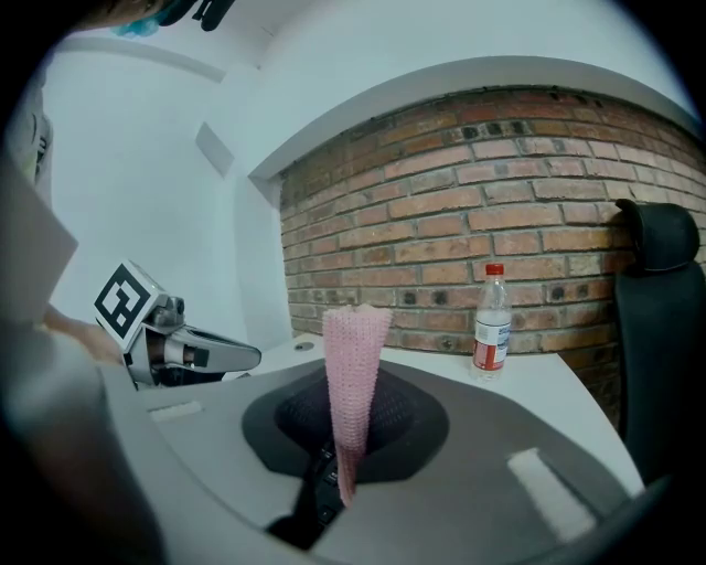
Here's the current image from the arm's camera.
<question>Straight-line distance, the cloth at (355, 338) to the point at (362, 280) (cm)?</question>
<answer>roughly 41.9 centimetres</answer>
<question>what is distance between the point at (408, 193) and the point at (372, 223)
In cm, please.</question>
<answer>roughly 12.9 centimetres</answer>
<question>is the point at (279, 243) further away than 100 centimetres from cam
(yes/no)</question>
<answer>no</answer>
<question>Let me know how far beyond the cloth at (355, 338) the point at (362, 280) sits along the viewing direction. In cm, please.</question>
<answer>roughly 41.7 centimetres</answer>
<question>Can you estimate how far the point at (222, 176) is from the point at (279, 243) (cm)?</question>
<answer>roughly 41.7 centimetres</answer>
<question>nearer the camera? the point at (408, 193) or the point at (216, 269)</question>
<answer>the point at (408, 193)</answer>
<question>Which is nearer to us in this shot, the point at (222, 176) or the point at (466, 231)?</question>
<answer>the point at (466, 231)</answer>
